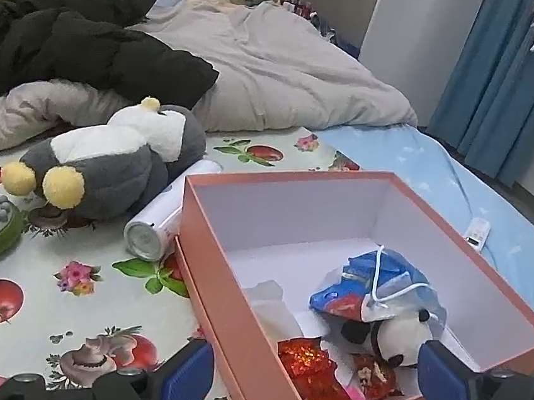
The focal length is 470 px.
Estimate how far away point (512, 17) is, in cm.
218.6
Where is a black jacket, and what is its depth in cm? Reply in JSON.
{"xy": [50, 27], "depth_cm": 66.1}
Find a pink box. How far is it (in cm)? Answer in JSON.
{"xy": [288, 229], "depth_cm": 64.6}
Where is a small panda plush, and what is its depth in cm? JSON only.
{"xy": [397, 339], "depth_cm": 45.5}
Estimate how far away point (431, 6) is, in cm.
210.9
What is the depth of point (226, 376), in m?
0.44
